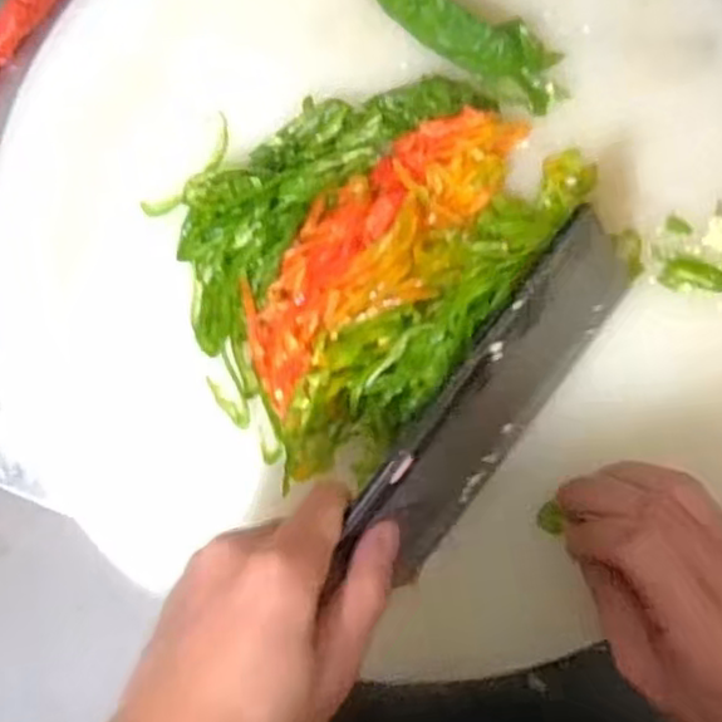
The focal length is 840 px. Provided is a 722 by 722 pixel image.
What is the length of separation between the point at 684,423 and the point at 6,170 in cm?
36.6

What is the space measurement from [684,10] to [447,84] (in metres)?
0.119

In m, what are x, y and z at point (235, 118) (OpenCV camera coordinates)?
(-0.066, -0.127, 0.418)

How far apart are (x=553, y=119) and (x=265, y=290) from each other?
0.164 metres

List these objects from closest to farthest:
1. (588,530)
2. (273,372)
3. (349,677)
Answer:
(349,677)
(588,530)
(273,372)

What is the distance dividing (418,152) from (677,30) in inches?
5.46

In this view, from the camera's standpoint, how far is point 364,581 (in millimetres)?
333

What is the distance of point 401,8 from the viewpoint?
397 millimetres

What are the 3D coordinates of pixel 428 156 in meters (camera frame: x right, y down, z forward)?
(0.032, -0.101, 0.400)

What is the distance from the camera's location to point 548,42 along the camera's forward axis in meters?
0.409

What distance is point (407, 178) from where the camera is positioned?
39.7cm

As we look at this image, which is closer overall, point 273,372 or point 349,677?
point 349,677

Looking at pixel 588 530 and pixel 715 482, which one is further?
pixel 715 482

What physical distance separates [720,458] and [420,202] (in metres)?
0.193

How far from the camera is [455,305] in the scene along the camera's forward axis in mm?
404

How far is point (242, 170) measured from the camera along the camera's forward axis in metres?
0.402

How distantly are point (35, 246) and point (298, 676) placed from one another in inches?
10.11

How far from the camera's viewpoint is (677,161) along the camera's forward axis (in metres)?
0.409

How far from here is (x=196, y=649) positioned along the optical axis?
0.982 ft

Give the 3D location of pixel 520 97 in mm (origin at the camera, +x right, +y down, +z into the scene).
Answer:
(77, -131, 406)

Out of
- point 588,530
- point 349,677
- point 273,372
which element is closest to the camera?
point 349,677

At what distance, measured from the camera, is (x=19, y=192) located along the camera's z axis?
16.44 inches
